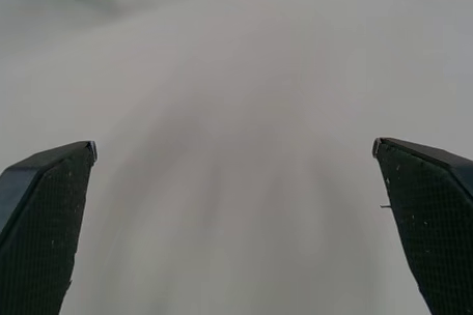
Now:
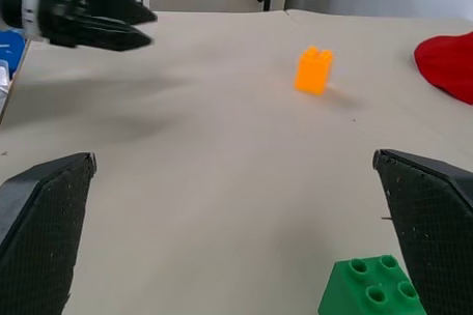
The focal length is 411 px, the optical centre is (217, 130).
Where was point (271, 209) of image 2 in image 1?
[219, 43]
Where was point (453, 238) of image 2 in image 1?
on the gripper
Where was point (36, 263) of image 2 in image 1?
on the gripper
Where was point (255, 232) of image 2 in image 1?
[204, 63]
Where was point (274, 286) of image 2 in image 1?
[228, 108]
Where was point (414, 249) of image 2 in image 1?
on the gripper
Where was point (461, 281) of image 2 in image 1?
on the gripper
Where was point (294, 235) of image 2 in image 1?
[246, 64]
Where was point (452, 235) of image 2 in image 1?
on the gripper
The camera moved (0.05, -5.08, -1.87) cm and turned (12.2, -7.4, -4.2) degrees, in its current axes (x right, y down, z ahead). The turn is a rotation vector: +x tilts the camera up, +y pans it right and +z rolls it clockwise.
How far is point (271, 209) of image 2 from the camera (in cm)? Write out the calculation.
Same point in image 1: (219, 43)
Lens distortion: small
With the camera's turn undone = (219, 43) rotated by (-12.2, 7.4, 4.2) degrees = (275, 134)
Disparity in y = 134 - 209 = -75 px
Pixels from centre = 134 - 130 = 4 px
Depth = (focal length * move down - pixels from centre * move ahead) / disparity = (411 * (-5.08) - 4 * (-1.87)) / (-75) = (-2087.88 - (-7.48)) / (-75) = -2080.4 / (-75) = 27.7 cm
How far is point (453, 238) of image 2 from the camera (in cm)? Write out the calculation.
Same point in image 1: it moves with the camera, so can't triangulate
Estimated depth ≈ 7.1 cm
